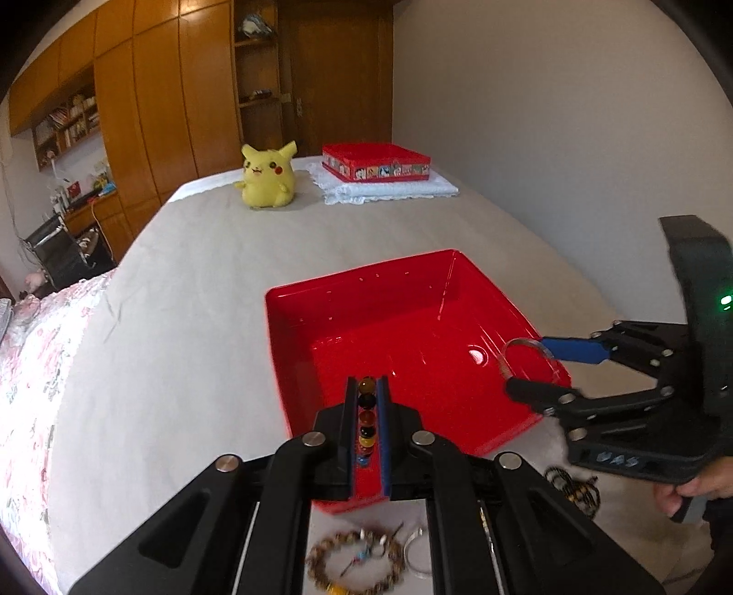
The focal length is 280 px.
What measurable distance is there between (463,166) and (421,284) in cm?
152.7

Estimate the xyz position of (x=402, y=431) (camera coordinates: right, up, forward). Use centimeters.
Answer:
(1.1, -3.8, 8.2)

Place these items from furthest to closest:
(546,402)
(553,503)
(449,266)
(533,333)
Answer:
(449,266)
(533,333)
(546,402)
(553,503)

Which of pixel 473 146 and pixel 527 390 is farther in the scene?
pixel 473 146

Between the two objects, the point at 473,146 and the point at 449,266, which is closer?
the point at 449,266

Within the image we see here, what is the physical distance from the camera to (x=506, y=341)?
0.296 meters

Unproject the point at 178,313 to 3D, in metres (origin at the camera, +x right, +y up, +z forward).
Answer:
(-0.282, -0.004, 0.356)

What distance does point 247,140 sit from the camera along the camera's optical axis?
1751mm

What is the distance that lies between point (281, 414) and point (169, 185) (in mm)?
2140

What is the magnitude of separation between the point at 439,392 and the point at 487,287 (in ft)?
0.439

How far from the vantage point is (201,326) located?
0.339 metres

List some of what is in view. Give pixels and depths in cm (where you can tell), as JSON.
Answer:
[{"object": "yellow plush toy", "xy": [268, 176], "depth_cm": 52.9}, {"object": "silver ring", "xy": [417, 549]}, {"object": "brown bead bracelet", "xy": [352, 558]}, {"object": "multicoloured bead bracelet", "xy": [366, 425]}, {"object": "red plastic tray", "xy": [293, 329], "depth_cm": 33.3}, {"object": "silver bangle", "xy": [522, 354]}]

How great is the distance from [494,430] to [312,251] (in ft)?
1.254

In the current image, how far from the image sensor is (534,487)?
5.0 centimetres

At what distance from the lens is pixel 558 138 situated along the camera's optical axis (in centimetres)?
78.7

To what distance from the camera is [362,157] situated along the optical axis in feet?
2.135

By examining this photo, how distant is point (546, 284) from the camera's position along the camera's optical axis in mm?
414

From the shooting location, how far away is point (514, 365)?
288mm
